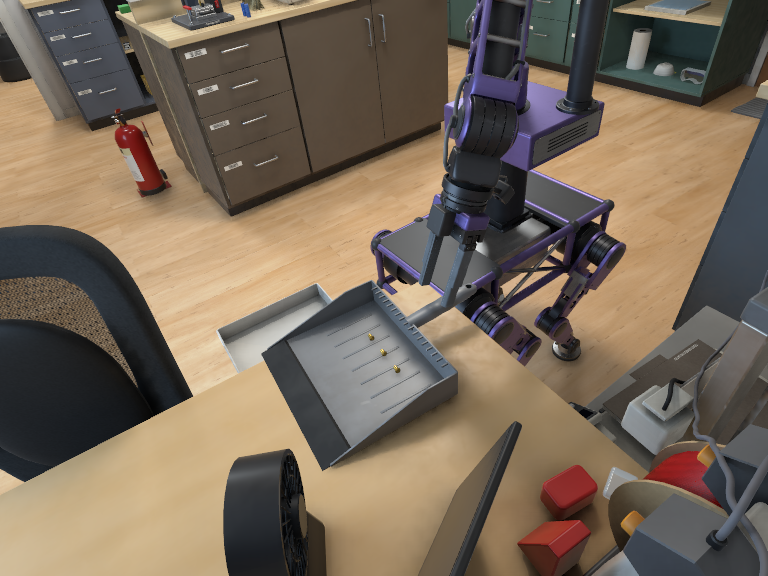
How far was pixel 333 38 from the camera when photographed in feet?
7.59

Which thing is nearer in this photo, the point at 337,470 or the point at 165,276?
the point at 337,470

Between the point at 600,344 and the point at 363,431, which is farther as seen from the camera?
the point at 600,344

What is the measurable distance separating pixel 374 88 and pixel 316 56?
1.275ft

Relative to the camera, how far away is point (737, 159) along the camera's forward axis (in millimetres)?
2482

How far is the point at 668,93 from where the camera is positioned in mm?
3094

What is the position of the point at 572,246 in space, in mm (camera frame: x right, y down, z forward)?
(522, -115, 1334)

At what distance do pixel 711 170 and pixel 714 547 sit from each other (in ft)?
8.97

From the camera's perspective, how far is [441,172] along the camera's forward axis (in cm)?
268.8

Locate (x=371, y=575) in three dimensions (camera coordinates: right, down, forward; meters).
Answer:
(-0.014, 0.313, 0.524)

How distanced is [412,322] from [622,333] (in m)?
1.25

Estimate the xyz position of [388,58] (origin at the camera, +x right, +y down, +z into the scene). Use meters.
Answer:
(0.024, -1.212, 2.543)

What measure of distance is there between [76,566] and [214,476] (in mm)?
172

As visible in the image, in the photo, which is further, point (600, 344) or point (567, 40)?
point (567, 40)

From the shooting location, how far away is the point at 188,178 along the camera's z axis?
294.6 cm

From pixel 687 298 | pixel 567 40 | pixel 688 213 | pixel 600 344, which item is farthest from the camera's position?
pixel 567 40

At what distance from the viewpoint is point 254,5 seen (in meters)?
2.20

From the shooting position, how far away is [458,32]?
421.9 cm

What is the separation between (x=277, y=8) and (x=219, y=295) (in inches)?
51.69

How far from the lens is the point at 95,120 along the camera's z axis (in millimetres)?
3642

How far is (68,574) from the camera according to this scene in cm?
55.7

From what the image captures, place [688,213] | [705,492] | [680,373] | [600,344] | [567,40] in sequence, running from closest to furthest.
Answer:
1. [705,492]
2. [680,373]
3. [600,344]
4. [688,213]
5. [567,40]

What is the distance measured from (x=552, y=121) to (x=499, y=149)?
508 millimetres
